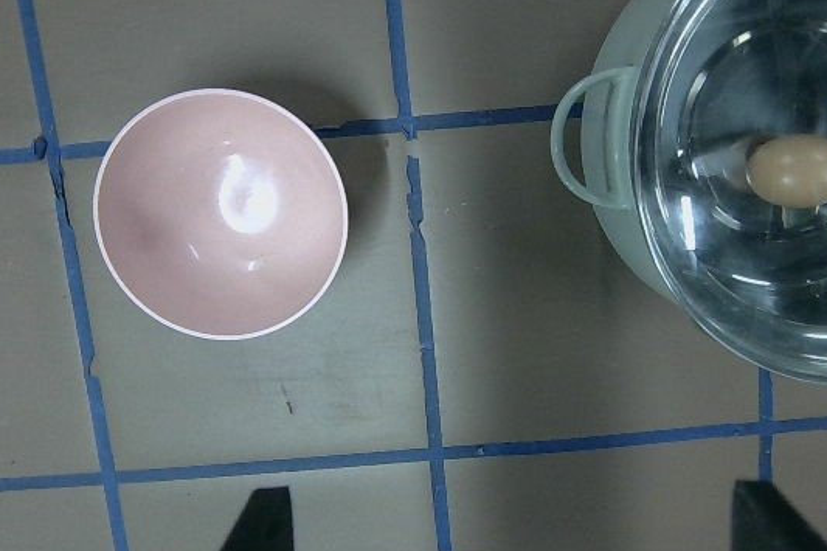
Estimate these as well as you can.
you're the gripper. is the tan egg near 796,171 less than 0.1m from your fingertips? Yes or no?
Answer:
No
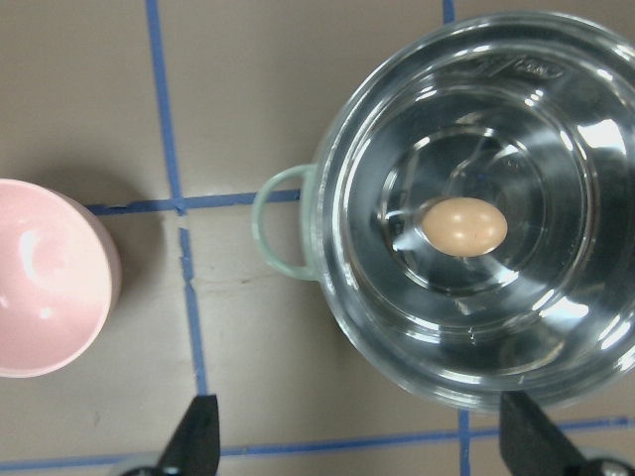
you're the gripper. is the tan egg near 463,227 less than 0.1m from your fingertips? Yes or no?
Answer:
No
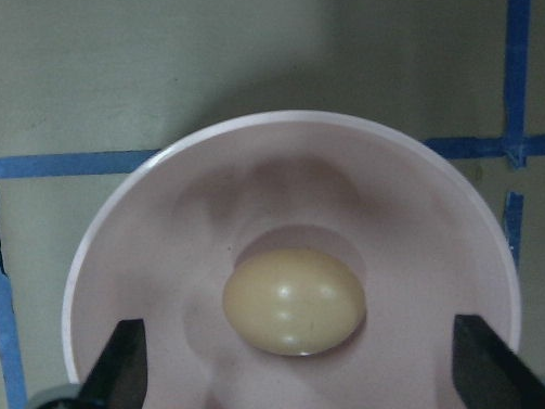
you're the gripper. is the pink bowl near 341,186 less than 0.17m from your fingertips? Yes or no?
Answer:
Yes
